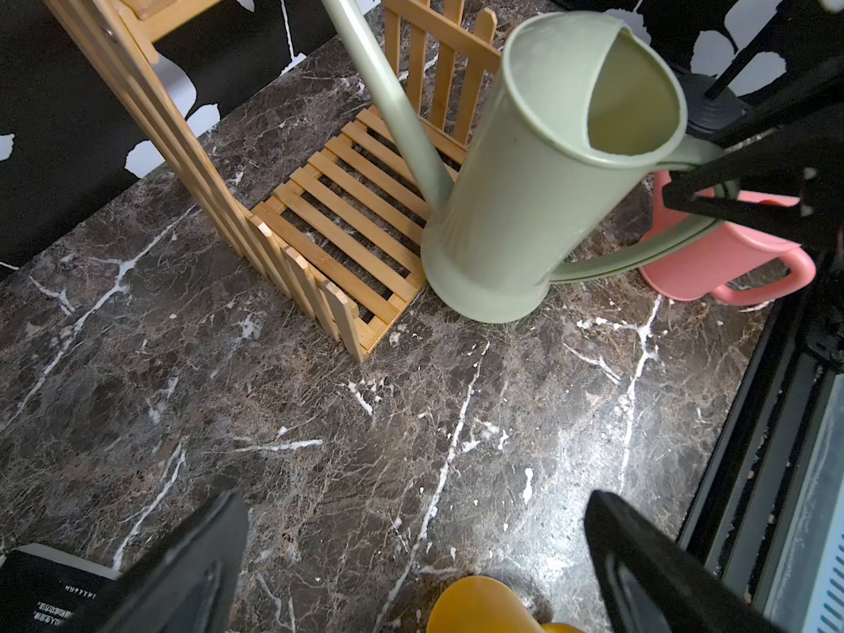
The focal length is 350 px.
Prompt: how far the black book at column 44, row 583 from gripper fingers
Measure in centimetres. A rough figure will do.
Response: The fingertips are 40 centimeters from the black book at column 44, row 583.

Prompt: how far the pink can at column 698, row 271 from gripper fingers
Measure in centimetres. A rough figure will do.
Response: The fingertips are 43 centimeters from the pink can at column 698, row 271.

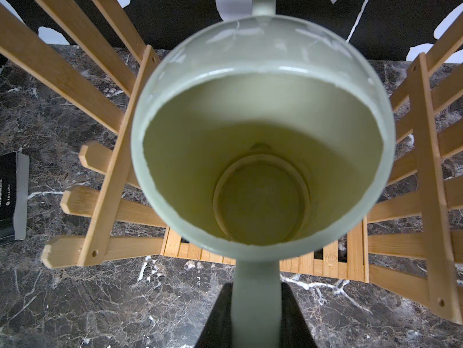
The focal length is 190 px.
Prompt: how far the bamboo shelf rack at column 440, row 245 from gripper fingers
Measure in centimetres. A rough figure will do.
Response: The fingertips are 15 centimeters from the bamboo shelf rack at column 440, row 245.

